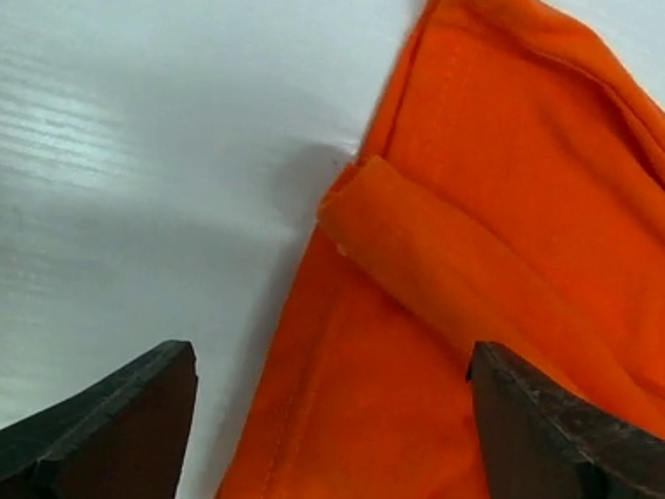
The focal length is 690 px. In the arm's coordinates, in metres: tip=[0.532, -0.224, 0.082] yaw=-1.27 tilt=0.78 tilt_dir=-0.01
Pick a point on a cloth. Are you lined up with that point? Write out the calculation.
Cloth: at (522, 205)
Where the gripper would land if it went straight down: (287, 312)
Offset right in the image ~ 0.076 m
Offset up in the image ~ 0.029 m
Image right, in the arm's axes = (cos(yaw), sin(yaw)) = (cos(-1.27), sin(-1.27)) = (0.296, -0.955)
Image up, in the arm's axes = (-sin(yaw), cos(yaw)) = (0.955, 0.296)
Move = offset right * image right + offset up * image up = 0.076 * (0.296, -0.955) + 0.029 * (0.955, 0.296) = (0.050, -0.064) m
New position = tip + move = (0.532, -0.224) + (0.050, -0.064) = (0.582, -0.288) m
Distance to move = sqrt(0.050**2 + (-0.064)**2) = 0.081 m
Lined up (within 0.02 m)? 0.081 >= 0.02, so no
